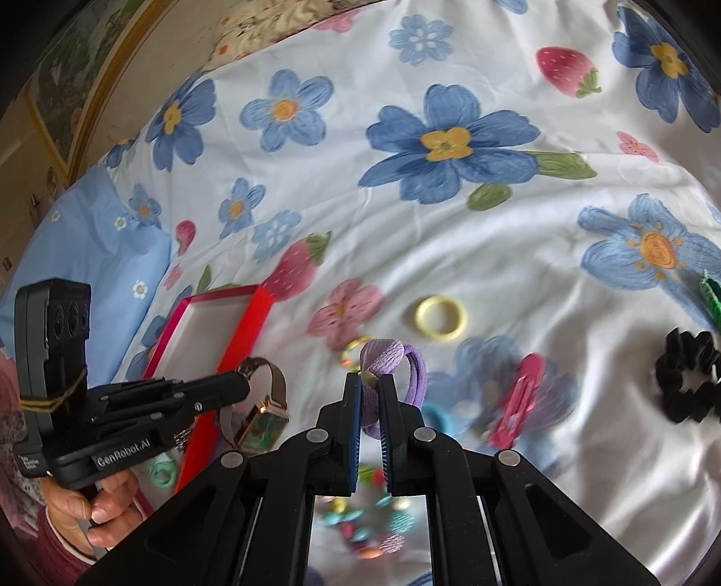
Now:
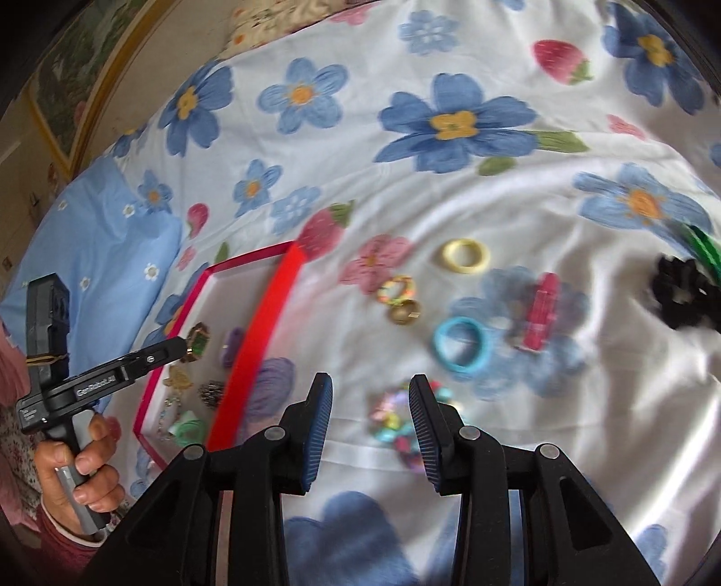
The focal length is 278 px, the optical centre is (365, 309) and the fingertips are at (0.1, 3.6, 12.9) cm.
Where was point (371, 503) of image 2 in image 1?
[317, 576]
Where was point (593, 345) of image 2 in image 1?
[572, 445]
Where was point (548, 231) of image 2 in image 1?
[541, 291]
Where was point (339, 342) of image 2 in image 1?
[298, 407]
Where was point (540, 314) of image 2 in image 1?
[517, 401]
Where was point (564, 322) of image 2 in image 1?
[544, 413]
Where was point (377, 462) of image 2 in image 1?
[325, 541]
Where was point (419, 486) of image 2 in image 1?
[359, 570]
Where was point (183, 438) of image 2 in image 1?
[158, 477]
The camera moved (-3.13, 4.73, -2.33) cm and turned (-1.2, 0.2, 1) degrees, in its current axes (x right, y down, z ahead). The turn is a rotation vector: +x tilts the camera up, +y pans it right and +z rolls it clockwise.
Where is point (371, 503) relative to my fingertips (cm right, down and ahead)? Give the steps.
Same point in image 1: (317, 576)
Lens distortion: too large to triangulate
Estimated depth ≈ 13.5 cm
Right of the camera ≈ 0.3 cm
Down from the camera ≈ 11.4 cm
Offset = (right, down, depth) - fingertips = (0.3, 11.4, 13.5) - (0.1, 3.6, 12.9) = (0.2, 7.8, 0.6) cm
Between the fingers? no
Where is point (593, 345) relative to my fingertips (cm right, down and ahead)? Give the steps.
Same point in image 1: (572, 445)
Lens distortion: too large to triangulate
Estimated depth ≈ 13.4 cm
Right of the camera ≈ 14.7 cm
Down from the camera ≈ 2.4 cm
Offset = (right, down, depth) - fingertips = (14.7, 2.4, 13.4) - (0.1, 3.6, 12.9) = (14.6, -1.2, 0.5) cm
Between the fingers? no
